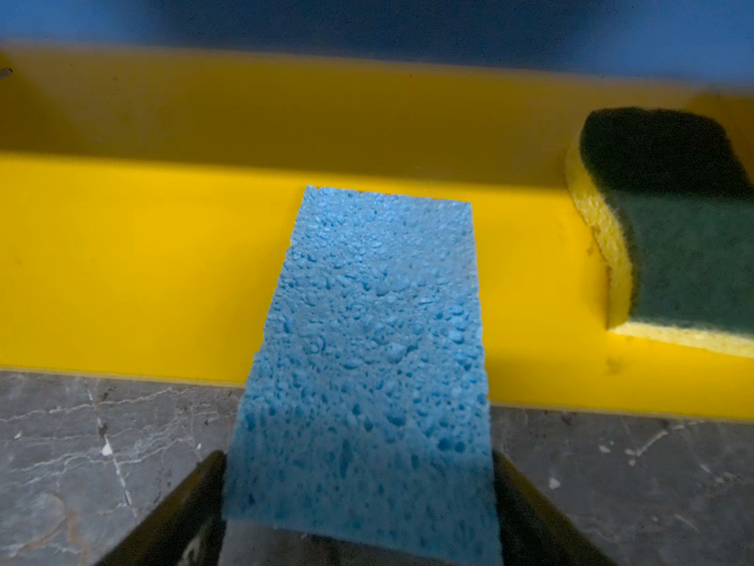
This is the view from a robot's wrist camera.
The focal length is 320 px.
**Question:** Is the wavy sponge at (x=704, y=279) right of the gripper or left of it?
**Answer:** Right, I think.

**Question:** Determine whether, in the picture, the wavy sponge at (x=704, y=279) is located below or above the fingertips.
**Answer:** The wavy sponge at (x=704, y=279) appears above the fingertips in the picture.

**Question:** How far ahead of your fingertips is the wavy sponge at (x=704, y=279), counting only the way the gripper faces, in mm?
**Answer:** About 49mm, forward only.

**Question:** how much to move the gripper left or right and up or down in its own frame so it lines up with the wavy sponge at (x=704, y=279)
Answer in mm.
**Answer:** You'd move 138mm right and 32mm up.

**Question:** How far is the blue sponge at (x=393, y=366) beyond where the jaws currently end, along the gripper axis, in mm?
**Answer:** Roughly 16mm.

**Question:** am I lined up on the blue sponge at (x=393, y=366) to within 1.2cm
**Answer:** No.

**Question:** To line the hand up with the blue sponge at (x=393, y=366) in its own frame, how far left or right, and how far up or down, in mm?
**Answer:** Move 13mm right and 21mm up.

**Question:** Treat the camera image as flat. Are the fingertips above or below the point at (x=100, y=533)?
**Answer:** The fingertips appear above the point at (x=100, y=533) in the camera image.

